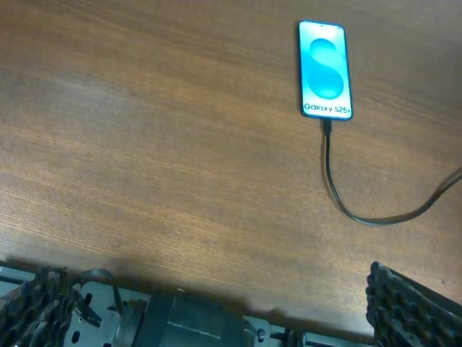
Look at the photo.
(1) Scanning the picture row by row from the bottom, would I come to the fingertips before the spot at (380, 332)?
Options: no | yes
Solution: no
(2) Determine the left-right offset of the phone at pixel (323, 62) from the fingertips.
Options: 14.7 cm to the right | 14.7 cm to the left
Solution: 14.7 cm to the right
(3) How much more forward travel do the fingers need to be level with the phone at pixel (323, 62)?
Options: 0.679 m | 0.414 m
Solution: 0.414 m
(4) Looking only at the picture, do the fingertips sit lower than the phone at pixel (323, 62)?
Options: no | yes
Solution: yes
